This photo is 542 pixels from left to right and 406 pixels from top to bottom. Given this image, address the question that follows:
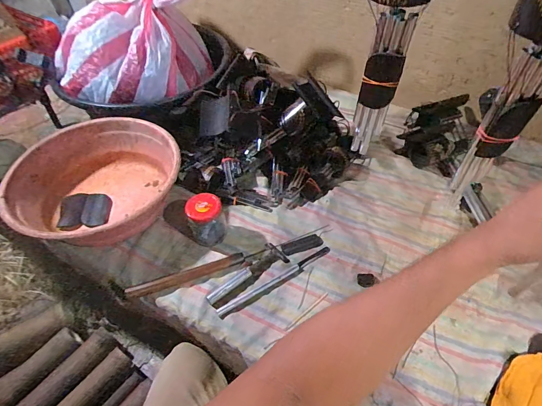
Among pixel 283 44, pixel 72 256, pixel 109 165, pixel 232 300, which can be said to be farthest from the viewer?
pixel 72 256

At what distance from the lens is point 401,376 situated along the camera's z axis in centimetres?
54.1

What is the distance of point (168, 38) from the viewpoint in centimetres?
83.6

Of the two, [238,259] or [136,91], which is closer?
[238,259]

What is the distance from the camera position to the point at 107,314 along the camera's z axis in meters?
1.094

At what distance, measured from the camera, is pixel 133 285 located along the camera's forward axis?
65.4 centimetres

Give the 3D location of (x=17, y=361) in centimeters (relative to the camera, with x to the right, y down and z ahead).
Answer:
(-70.2, 44.2, 102.5)

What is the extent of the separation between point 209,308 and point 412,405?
14.10 inches

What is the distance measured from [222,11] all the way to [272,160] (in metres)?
0.537

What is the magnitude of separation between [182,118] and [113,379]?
721 millimetres

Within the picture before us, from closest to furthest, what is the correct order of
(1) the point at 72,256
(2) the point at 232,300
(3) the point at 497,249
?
(3) the point at 497,249, (2) the point at 232,300, (1) the point at 72,256

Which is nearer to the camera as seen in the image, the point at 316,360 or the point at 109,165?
the point at 316,360

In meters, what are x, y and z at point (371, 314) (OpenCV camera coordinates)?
(0.094, 0.104, 0.321)

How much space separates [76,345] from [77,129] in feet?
2.099

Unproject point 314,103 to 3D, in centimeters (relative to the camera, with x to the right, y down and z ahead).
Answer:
(9.9, -22.1, 77.4)

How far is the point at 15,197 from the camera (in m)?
0.709

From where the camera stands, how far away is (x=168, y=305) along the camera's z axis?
0.635m

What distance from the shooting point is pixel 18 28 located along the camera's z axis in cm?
92.6

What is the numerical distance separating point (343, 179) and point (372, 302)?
50.8cm

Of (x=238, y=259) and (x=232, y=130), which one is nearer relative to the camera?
(x=238, y=259)

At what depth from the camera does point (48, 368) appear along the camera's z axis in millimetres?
1009

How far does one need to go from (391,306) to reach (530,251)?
129 mm

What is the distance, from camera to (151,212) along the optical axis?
734 mm
